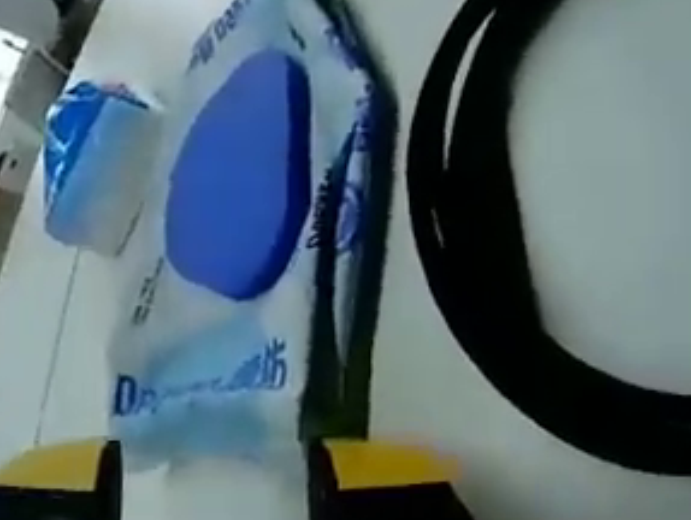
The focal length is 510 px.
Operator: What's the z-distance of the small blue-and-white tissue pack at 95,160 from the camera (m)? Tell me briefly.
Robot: 0.275 metres, roughly.
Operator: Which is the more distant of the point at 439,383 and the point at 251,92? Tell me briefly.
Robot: I'd go with the point at 251,92.
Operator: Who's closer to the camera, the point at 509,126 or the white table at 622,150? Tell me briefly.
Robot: The white table at 622,150.
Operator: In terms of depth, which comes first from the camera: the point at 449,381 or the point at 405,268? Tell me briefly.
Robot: It looks like the point at 449,381 is nearer.
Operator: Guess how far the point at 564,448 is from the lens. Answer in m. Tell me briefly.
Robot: Looks like 0.090 metres.
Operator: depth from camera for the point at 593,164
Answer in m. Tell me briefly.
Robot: 0.103 metres.
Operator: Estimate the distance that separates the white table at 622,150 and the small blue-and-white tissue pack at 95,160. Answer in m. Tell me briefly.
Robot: I'd say 0.279 metres.
